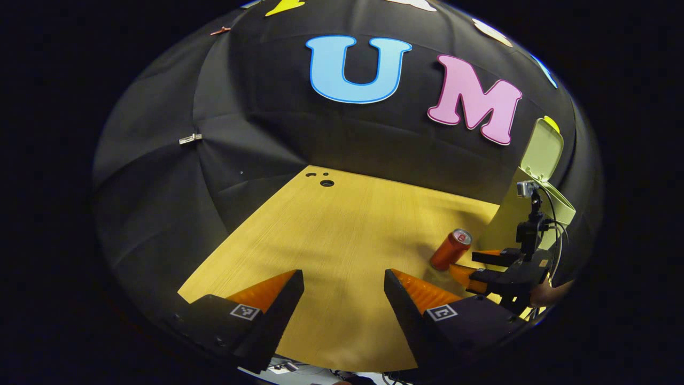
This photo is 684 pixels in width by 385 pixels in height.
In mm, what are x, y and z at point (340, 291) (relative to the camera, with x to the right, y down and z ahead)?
(-4, 192, 263)

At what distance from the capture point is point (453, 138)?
45.3 cm

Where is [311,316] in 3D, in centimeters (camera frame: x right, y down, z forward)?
(-5.1, 22.1, 21.0)

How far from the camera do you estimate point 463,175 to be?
0.539 m

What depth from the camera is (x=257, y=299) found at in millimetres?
87

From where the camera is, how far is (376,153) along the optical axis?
22.63 inches

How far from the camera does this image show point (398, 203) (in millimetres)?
546

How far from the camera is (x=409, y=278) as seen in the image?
124mm

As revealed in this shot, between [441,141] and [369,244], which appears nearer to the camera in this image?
[369,244]

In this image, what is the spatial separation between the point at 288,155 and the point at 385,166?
379 mm

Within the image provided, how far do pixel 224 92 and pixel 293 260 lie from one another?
66.0 centimetres

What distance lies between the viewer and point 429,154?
20.57 inches

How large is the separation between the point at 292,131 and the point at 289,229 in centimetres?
40.5

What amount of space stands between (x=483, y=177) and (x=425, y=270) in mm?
490

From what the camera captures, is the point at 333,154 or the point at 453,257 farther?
the point at 333,154

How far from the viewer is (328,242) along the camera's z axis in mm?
372

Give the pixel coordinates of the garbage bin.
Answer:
[523, 213]
